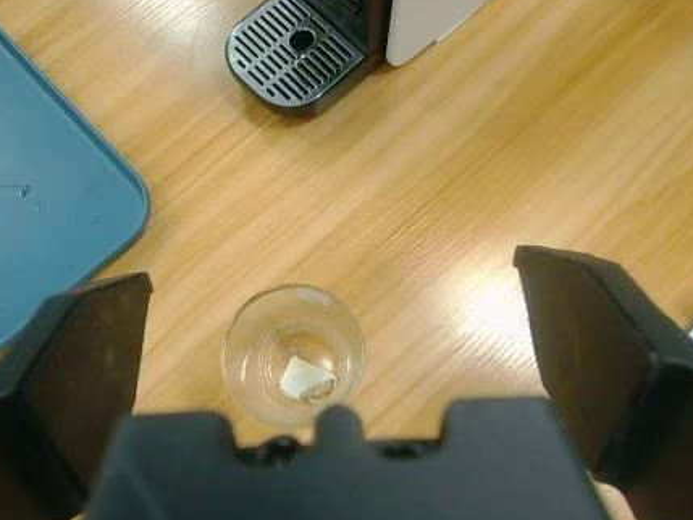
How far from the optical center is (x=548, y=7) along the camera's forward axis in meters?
0.396

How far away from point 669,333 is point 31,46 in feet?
1.483

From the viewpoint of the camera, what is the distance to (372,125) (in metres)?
0.362

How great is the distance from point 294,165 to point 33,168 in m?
0.187

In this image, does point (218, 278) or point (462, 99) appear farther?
point (462, 99)

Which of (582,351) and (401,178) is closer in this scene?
(582,351)

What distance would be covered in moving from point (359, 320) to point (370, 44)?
0.187m

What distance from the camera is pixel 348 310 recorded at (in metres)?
0.311

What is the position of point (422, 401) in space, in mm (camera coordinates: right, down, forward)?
(49, 91, 303)

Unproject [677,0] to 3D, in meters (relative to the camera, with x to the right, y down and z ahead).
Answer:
(0.261, -0.203, 0.401)

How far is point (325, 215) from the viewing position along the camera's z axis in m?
0.340

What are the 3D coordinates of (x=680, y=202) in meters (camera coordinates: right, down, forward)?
(0.235, -0.040, 0.349)

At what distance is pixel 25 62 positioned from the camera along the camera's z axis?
14.32 inches

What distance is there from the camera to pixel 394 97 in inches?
14.53

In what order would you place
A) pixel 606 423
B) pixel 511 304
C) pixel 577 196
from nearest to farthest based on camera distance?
pixel 606 423 → pixel 511 304 → pixel 577 196

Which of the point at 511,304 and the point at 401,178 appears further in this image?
the point at 401,178

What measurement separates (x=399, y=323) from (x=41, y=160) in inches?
11.03

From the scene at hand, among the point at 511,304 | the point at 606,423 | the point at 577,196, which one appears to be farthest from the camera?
the point at 577,196

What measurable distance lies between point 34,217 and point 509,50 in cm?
36.7

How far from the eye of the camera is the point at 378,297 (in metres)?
0.323

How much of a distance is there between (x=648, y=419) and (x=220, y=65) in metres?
0.371

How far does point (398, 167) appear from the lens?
0.352 metres

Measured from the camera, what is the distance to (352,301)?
12.69 inches
